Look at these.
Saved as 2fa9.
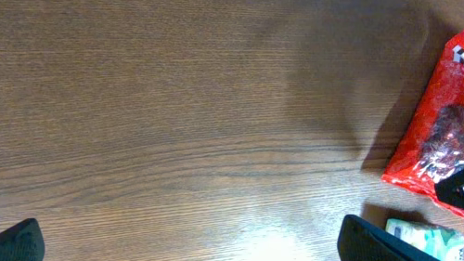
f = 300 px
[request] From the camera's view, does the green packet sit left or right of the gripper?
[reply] right
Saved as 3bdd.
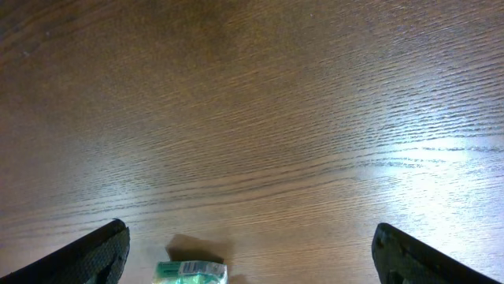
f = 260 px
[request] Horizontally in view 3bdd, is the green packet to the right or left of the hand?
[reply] left
